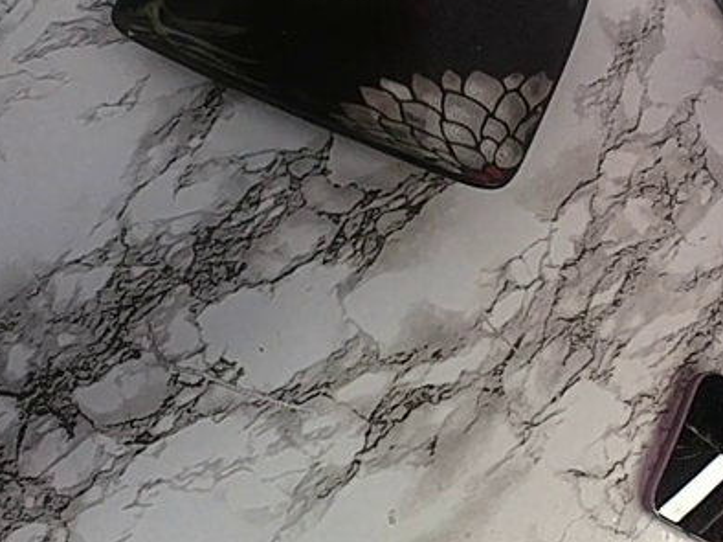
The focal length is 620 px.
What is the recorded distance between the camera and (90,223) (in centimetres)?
24.4

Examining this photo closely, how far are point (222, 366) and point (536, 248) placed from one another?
140mm

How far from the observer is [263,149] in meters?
0.260

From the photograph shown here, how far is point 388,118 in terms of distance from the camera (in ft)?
0.834

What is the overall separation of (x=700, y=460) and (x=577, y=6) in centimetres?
21.9

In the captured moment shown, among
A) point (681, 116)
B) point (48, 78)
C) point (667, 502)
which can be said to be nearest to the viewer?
point (667, 502)

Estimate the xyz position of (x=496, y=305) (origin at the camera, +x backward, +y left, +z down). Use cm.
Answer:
(-25.2, -5.6, 1.4)

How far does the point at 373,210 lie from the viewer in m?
0.257

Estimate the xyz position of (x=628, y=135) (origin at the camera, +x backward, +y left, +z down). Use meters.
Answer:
(-0.280, -0.131, -0.067)

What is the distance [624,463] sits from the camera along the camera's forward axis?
239 millimetres

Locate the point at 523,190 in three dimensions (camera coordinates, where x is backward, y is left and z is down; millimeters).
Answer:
(-266, -72, -36)

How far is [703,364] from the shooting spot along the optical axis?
25.4 centimetres

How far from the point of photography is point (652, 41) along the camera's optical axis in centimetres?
29.9

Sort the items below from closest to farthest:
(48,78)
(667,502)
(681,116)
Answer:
(667,502) < (48,78) < (681,116)

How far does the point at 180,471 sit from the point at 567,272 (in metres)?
0.180

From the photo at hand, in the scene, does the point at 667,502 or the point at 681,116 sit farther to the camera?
the point at 681,116

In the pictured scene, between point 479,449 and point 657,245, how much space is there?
0.127 metres

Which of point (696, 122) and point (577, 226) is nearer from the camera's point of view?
point (577, 226)

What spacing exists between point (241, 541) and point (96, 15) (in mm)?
249

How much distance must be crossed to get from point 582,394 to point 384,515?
0.315 feet

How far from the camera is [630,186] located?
273 mm

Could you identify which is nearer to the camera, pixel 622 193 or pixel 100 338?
pixel 100 338

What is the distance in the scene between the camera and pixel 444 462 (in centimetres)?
23.3
